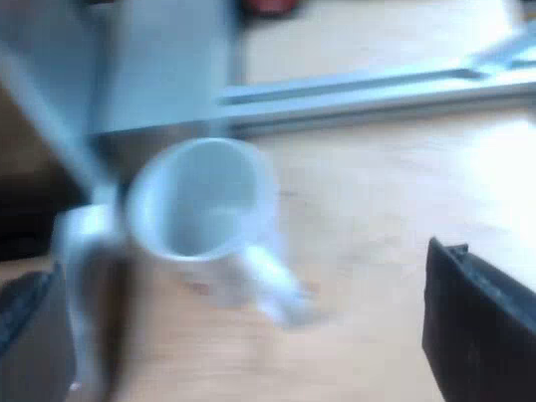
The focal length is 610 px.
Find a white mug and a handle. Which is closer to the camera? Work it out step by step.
White mug: pixel (201, 210), depth: about 40.7 cm
Handle: pixel (283, 300), depth: about 33.8 cm
Depths: 33.8 < 40.7
Closer: handle
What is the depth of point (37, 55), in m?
0.352
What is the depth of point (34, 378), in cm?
8.8
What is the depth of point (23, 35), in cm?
33.8
